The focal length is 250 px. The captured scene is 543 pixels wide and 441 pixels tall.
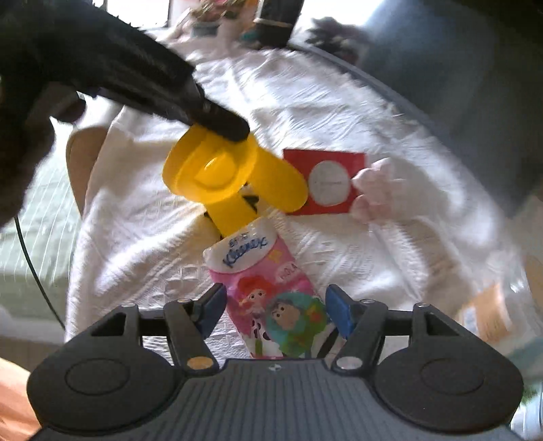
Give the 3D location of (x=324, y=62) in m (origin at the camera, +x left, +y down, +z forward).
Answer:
(-0.117, -0.392, 0.494)

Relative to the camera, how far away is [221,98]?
39.0 cm

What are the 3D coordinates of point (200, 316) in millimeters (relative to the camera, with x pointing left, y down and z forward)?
(27, 31, 87)

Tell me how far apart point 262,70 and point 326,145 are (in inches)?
12.26

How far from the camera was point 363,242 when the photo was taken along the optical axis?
0.779 ft

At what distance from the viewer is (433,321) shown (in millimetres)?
73

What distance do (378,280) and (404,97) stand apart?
29.8 centimetres

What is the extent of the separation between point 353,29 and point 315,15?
0.648 feet

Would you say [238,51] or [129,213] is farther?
[238,51]

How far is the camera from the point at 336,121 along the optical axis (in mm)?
315

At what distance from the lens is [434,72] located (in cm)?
25.8

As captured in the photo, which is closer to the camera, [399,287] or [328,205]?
[399,287]

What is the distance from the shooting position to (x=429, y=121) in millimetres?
288

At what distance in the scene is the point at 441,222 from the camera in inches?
10.69

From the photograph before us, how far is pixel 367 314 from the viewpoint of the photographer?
8.2 cm

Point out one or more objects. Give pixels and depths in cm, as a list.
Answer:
- small pale pink soft toy (377, 190): 25.7 cm
- bumpy white blanket (390, 237): 24.4 cm
- red square card (326, 183): 24.6 cm

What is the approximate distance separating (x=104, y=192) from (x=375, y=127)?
1.190 feet

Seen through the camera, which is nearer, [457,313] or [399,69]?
[457,313]
